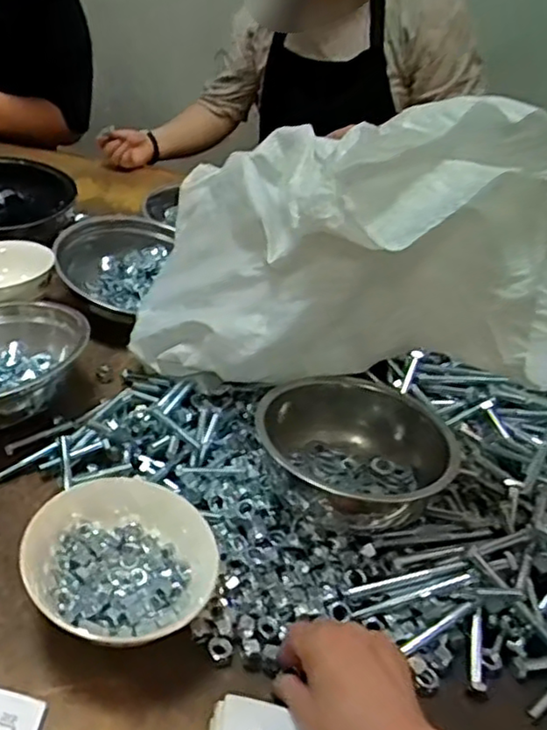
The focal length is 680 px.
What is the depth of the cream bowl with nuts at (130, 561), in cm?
54.1
